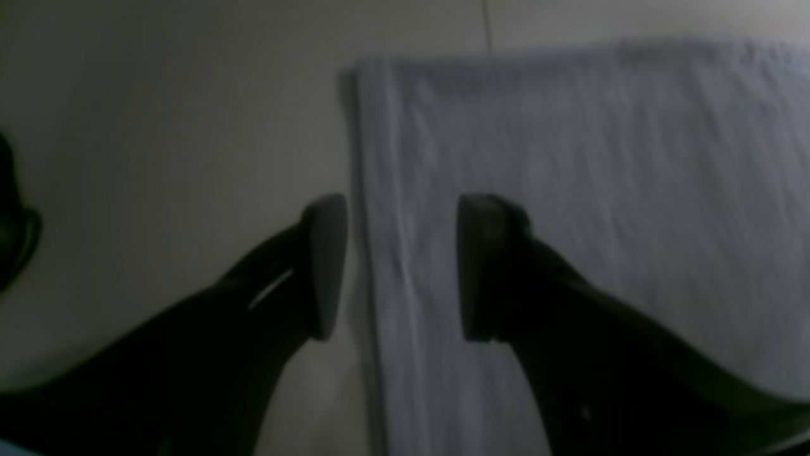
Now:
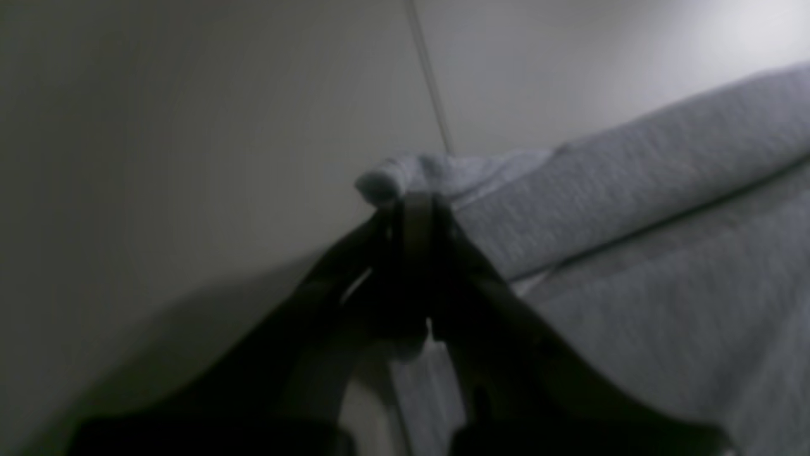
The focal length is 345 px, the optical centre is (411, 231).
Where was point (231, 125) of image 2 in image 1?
[346, 61]
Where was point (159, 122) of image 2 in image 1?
[298, 50]
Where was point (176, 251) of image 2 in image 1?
[281, 133]
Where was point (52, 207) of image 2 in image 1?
[210, 88]
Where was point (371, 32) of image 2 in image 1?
[461, 21]
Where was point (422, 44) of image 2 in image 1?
[498, 34]
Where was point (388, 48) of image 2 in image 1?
[471, 33]
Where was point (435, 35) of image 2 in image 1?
[509, 31]
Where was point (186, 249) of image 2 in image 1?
[289, 134]
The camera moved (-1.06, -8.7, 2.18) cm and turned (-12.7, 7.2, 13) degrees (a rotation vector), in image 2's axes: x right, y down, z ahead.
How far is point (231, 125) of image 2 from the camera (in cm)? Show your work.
Same point in image 1: (346, 61)
Lens distortion: small
Corrected for the turn = (346, 61) rotated by (12.7, -7.2, -13) degrees = (232, -28)
Shift in y = -28 - 125 = -153 px
Pixels from centre = -28 - 231 = -259 px
Depth = (focal length * move down - pixels from centre * move ahead) / shift = (345 * (-8.7) - (-259) * 2.18) / (-153) = (-3001.5 - (-564.62)) / (-153) = -2436.88 / (-153) = 15.9 cm
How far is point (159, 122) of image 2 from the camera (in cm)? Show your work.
Same point in image 1: (298, 50)
Lens distortion: small
Corrected for the turn = (298, 50) rotated by (12.7, -7.2, -13) degrees = (168, -34)
Shift in y = -34 - 122 = -156 px
Pixels from centre = -34 - 231 = -265 px
Depth = (focal length * move down - pixels from centre * move ahead) / shift = (345 * (-8.7) - (-265) * 2.18) / (-156) = (-3001.5 - (-577.7)) / (-156) = -2423.8 / (-156) = 15.5 cm
